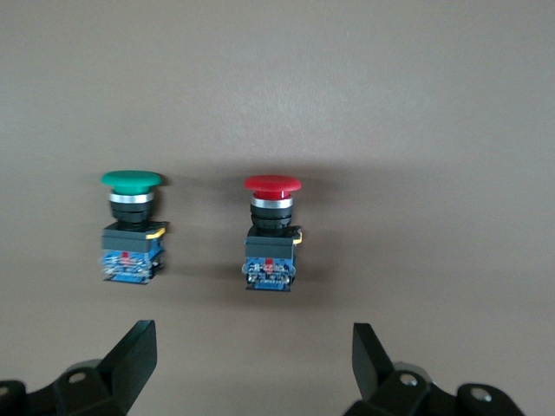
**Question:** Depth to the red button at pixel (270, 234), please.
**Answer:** 23.4 cm, roughly.

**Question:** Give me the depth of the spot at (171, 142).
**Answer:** It's 24.9 cm away.

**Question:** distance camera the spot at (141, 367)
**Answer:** It's 13.4 cm away.

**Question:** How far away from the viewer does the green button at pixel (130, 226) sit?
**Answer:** The green button at pixel (130, 226) sits about 23.8 cm away.

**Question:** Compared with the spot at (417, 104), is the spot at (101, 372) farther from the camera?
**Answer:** nope

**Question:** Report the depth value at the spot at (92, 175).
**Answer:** That's 25.7 cm.

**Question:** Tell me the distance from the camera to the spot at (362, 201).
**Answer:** Approximately 24.9 cm.

